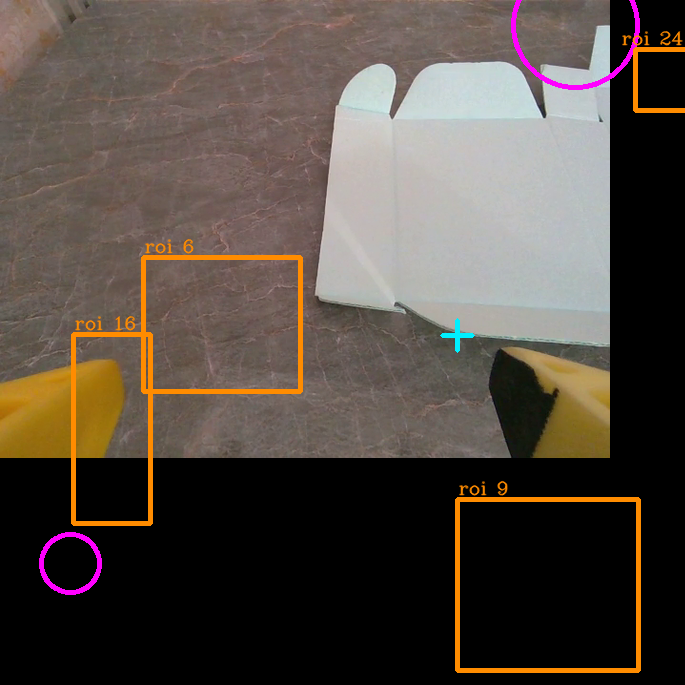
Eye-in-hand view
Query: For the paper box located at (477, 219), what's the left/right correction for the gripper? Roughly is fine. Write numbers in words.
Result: four inches right
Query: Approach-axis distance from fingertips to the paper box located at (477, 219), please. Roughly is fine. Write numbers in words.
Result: five inches
